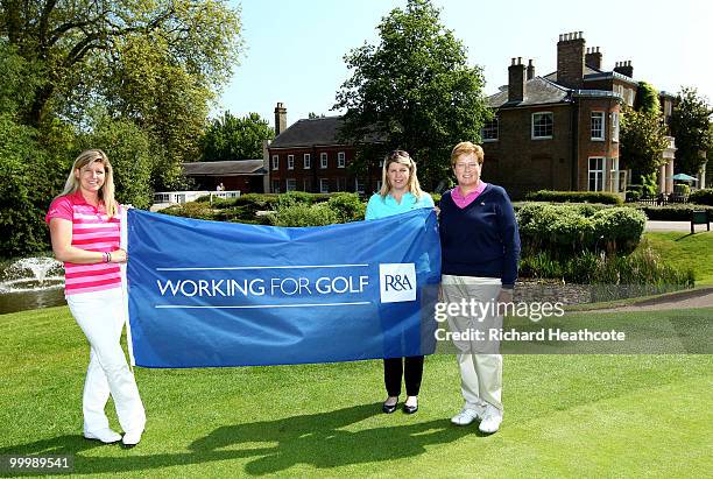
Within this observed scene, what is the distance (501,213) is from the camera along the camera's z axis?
5441 mm

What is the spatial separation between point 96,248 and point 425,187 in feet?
146

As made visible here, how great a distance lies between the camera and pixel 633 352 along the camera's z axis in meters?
7.69

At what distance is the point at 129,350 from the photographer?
227 inches

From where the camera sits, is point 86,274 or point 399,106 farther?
point 399,106

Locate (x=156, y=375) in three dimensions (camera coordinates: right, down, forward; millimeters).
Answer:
(-2366, 1614, 7461)

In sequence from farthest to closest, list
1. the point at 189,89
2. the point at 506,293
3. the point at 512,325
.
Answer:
the point at 189,89 → the point at 512,325 → the point at 506,293

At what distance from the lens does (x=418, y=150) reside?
45375mm

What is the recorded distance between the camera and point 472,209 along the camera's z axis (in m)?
5.51

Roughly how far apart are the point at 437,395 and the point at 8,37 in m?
32.5

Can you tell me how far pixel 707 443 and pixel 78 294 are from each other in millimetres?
5060

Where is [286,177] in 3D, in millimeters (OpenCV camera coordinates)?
(-8258, -7235, 73812)

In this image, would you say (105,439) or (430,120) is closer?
(105,439)

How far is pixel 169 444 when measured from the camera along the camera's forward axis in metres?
5.28

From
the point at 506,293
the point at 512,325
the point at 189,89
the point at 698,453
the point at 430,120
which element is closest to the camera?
the point at 698,453

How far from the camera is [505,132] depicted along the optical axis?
164 feet

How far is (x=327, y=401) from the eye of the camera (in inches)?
248

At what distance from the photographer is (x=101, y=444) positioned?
17.6ft

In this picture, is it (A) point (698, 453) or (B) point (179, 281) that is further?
(B) point (179, 281)

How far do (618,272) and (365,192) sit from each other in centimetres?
4616

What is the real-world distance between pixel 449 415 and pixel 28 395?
182 inches

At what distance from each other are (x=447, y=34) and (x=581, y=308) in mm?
40101

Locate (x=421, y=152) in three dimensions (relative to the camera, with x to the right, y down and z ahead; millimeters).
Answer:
(4625, -6250, 45062)
